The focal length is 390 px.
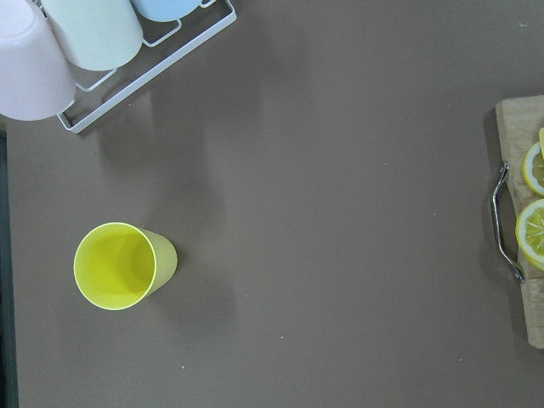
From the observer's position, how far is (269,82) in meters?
0.428

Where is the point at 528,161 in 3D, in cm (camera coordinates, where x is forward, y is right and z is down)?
(37.2, 24.2, -4.2)

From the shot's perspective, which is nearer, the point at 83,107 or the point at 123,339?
the point at 123,339

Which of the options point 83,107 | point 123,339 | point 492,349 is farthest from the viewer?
point 83,107

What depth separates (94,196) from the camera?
439mm

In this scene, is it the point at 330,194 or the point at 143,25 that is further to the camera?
the point at 143,25

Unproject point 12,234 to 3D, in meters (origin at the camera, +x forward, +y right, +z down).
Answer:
(0.447, -0.295, 0.032)

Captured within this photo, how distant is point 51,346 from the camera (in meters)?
0.429

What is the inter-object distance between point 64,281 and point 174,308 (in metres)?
0.130

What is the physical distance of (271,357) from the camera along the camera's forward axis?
0.401 m

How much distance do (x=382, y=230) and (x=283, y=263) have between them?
0.348 ft

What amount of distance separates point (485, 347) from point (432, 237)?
0.115 m

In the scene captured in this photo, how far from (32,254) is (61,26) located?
0.835ft

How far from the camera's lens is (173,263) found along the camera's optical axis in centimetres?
40.8

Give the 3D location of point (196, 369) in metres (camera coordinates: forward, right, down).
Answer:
(0.409, -0.078, 0.170)

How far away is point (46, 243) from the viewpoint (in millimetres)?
441

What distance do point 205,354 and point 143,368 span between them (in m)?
0.069

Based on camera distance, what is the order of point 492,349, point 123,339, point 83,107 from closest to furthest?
point 492,349, point 123,339, point 83,107

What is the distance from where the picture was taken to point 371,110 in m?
0.413

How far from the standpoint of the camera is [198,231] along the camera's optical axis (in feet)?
1.384

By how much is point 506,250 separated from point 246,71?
322 millimetres

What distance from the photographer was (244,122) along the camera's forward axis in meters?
0.427

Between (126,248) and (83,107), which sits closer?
(126,248)
